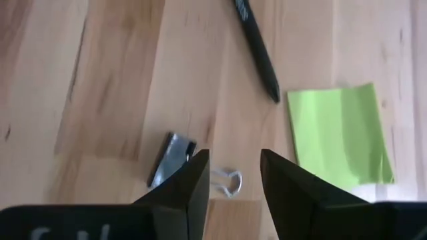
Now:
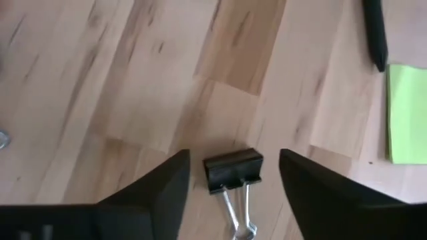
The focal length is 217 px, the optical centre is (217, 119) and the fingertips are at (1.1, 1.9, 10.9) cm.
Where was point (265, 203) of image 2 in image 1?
out of view
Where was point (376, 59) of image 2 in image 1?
[270, 92]
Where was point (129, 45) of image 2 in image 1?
out of view
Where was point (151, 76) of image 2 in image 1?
out of view
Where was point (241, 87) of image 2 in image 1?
[113, 154]
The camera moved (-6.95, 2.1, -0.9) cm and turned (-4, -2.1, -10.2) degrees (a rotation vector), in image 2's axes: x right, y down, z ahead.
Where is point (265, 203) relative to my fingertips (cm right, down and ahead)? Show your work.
In image 1: out of view, so can't triangulate
Estimated depth ≈ 13.4 cm
Right of the camera = (x − centre x) × depth ÷ focal length = (265 − 217) × 13.4 ÷ 217 = 3.0 cm
Down from the camera = (y − centre y) × depth ÷ focal length = (203 − 119) × 13.4 ÷ 217 = 5.2 cm
From the fingertips = (right, down, depth) − fingertips = (3.0, 5.2, 13.4) − (1.1, 1.9, 10.9) = (1.9, 3.3, 2.5) cm
Would closing now pinch that exact spot? no
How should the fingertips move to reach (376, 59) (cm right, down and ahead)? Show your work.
In image 1: (270, 92)
Lens distortion: small
Without the rotation = (270, 92) rotated by (4, 2.1, 10.2) degrees = (284, 87)
Shift in x = 284 − 376 = -92 px
Pixels from centre = 284 − 217 = 67 px
Depth = (focal length × move right − pixels from centre × move ahead) ÷ shift = (217 × (-6.95) − 67 × (-0.9)) ÷ (-92) = (-1508.15 − (-60.3)) ÷ (-92) = -1447.85 ÷ (-92) = 15.7 cm
Right of the camera ≈ 11.6 cm
Down from the camera ≈ -4.5 cm
From the fingertips = (right, down, depth) − fingertips = (11.6, -4.5, 15.7) − (1.1, 1.9, 10.9) = (10.5, -6.4, 4.8) cm
Would closing now pinch that exact spot? no
